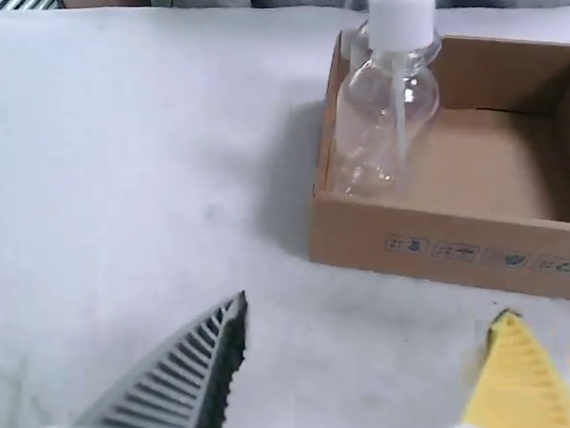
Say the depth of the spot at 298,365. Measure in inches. Relative to the camera, the spot at 298,365 sits at a depth of 8.0 inches.
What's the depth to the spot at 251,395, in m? The depth of the spot at 251,395 is 0.197 metres.
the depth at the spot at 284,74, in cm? The range from the camera to the spot at 284,74 is 35.0 centimetres.
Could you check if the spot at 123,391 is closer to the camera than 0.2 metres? Yes
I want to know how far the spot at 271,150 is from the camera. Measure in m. The spot at 271,150 appears at a camera distance of 0.294 metres.
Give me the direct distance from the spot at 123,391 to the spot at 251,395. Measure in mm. The spot at 123,391 and the spot at 251,395 sit about 123 millimetres from each other.
